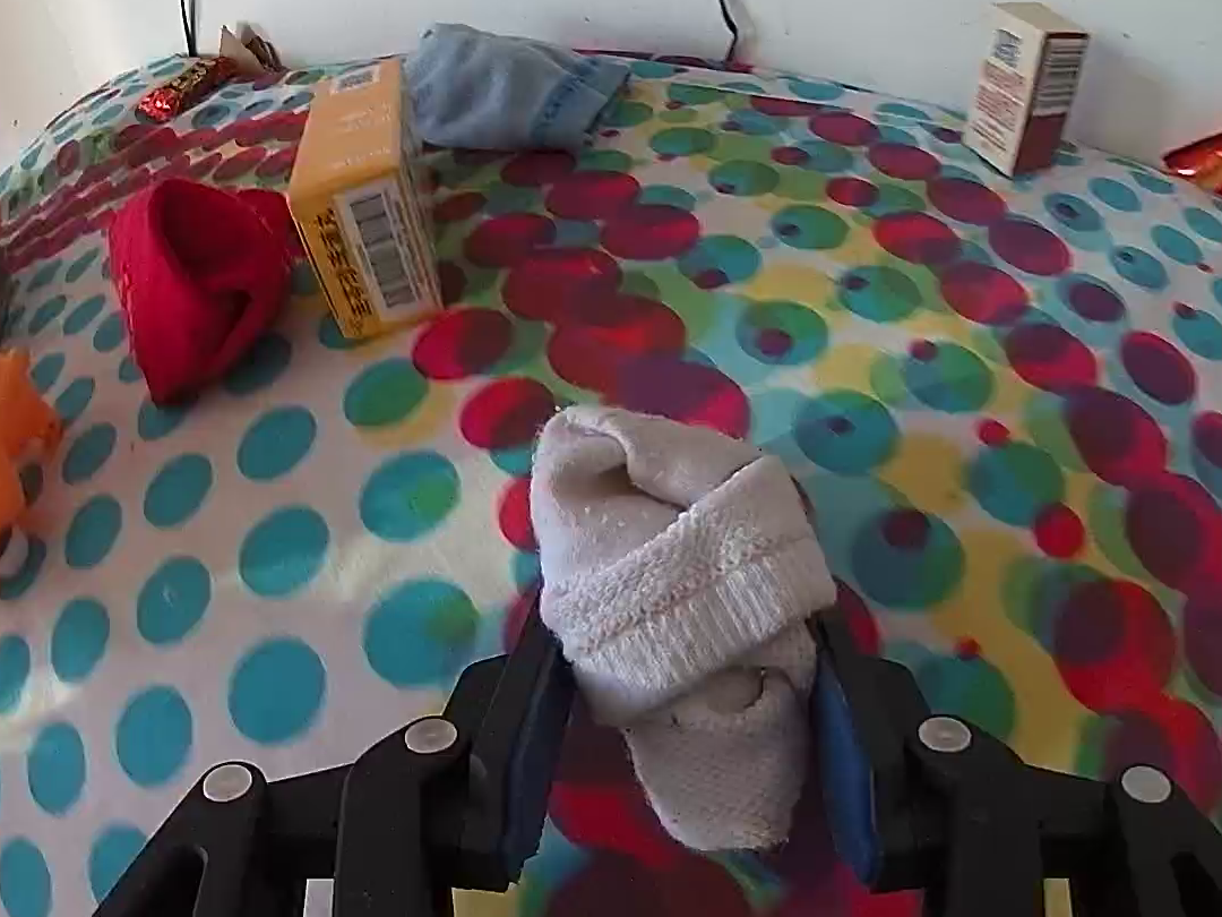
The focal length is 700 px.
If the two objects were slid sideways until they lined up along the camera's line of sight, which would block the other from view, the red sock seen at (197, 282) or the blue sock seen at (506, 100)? the red sock
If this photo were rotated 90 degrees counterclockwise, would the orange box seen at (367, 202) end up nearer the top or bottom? bottom
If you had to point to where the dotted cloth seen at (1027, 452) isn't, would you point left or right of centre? left
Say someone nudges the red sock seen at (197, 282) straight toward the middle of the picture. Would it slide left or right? right
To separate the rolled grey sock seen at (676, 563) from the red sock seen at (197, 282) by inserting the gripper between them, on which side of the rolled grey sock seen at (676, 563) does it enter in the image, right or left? left
